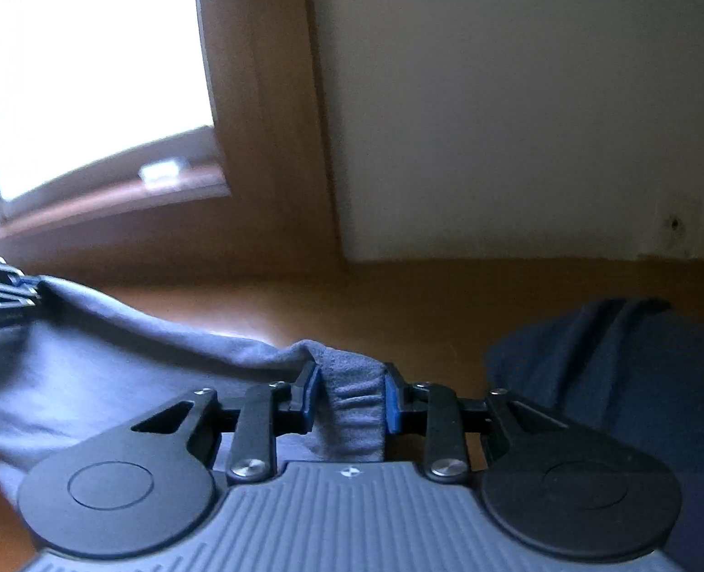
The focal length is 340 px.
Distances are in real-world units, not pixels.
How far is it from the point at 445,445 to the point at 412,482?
0.014m

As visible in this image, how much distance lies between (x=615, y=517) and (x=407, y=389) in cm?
7.2

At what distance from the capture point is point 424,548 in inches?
1.53

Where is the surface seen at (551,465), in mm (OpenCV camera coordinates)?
(40, 36, 52)

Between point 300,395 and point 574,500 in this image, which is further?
point 300,395

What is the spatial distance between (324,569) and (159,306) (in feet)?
1.046

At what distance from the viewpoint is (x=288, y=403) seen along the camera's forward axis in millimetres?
89

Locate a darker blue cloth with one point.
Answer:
(606, 375)

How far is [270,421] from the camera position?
7.4 centimetres

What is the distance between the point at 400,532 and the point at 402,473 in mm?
16

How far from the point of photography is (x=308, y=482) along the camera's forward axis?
55mm

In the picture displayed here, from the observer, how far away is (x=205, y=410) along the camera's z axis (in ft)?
0.243

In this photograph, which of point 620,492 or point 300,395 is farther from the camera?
point 300,395

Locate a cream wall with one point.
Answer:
(515,125)

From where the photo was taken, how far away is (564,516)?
3.9 centimetres

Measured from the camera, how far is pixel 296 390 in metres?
0.097

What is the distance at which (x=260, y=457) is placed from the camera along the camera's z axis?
61 millimetres

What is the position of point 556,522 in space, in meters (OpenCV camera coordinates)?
(0.034, 0.039, 0.038)

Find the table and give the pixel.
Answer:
[401,298]
